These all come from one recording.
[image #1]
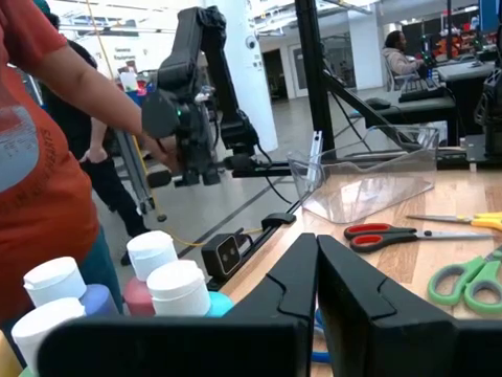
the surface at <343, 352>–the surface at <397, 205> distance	56.0 centimetres
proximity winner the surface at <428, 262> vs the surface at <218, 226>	the surface at <428, 262>
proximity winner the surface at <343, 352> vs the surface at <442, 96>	the surface at <343, 352>
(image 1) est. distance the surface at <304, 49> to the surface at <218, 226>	190.4 centimetres
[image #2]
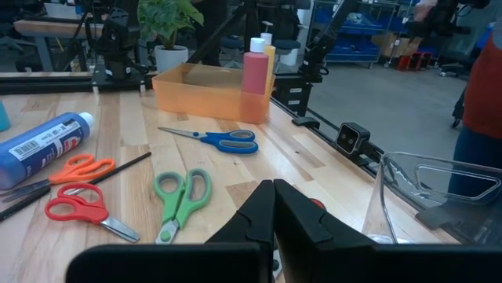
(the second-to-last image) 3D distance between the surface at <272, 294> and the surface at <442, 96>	132.6 centimetres
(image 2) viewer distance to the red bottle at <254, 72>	49.3 centimetres
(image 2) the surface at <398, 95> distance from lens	363.3 centimetres
